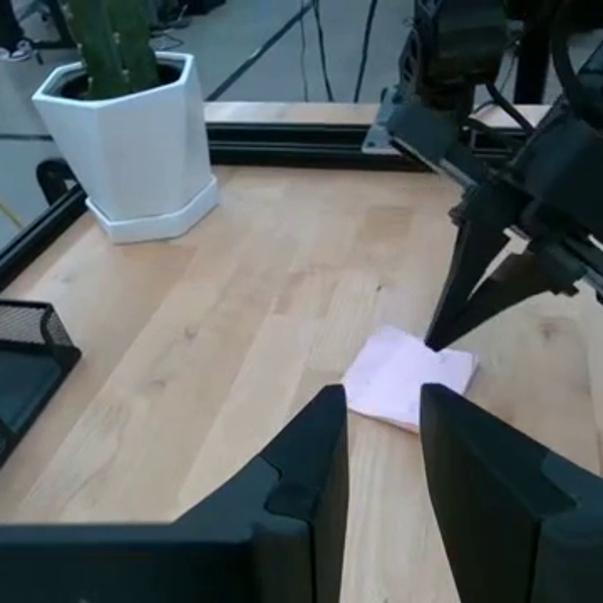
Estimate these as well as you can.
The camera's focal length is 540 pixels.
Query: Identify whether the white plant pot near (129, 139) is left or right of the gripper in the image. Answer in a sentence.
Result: From the hand's current position, the white plant pot is to the left.
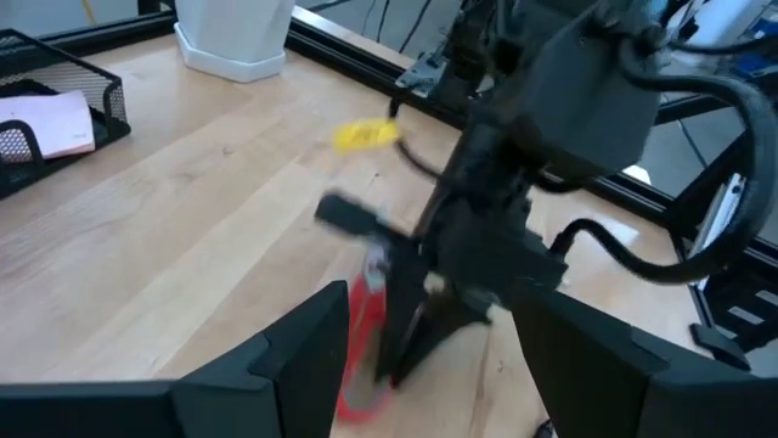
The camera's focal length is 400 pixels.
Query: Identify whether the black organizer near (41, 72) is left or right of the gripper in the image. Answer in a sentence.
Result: From the hand's current position, the black organizer near (41, 72) is to the left.
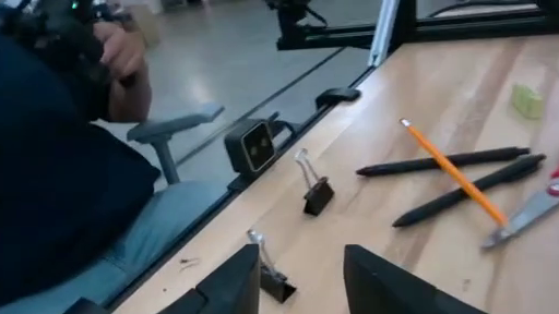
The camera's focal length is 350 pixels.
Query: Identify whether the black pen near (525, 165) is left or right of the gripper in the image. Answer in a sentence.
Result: From the hand's current position, the black pen near (525, 165) is to the right.
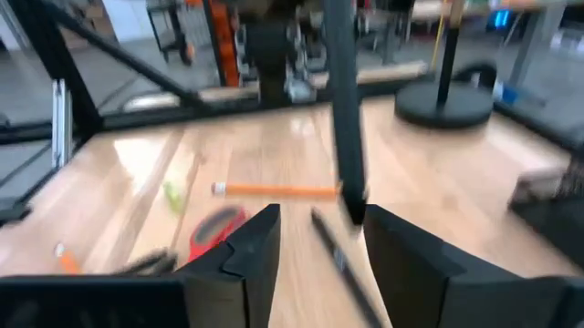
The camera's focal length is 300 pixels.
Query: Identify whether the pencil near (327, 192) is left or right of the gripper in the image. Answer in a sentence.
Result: From the hand's current position, the pencil near (327, 192) is to the right.
